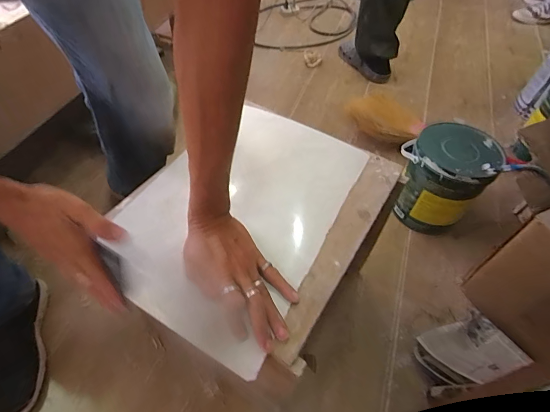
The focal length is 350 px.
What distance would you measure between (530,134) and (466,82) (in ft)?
2.504

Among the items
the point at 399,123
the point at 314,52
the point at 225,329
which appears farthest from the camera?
the point at 314,52

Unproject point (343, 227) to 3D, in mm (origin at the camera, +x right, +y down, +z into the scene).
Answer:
(91, 28, 484)

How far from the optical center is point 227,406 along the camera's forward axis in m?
0.618

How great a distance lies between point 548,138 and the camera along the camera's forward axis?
71.0 cm

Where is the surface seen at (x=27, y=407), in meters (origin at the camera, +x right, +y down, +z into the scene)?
(-0.425, 0.347, 0.567)

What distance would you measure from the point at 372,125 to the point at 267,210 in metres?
0.681

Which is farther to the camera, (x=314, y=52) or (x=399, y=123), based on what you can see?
(x=314, y=52)

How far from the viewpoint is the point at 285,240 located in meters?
0.456

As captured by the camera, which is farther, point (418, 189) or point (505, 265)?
point (418, 189)

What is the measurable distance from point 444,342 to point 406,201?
323 mm

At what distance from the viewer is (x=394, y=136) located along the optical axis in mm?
998

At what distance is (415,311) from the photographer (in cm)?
78.3

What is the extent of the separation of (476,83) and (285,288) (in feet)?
4.416

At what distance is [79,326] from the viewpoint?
658mm

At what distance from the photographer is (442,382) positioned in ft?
2.145

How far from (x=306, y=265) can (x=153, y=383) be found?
0.404 m

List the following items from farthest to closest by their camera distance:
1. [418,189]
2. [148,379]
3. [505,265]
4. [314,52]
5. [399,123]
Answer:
[314,52]
[399,123]
[418,189]
[505,265]
[148,379]

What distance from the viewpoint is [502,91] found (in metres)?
1.373

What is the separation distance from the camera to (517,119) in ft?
4.131

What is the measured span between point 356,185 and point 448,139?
1.348 feet

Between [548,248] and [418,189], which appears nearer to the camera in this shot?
[548,248]

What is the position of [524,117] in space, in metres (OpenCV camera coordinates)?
(0.836, -0.298, 1.262)
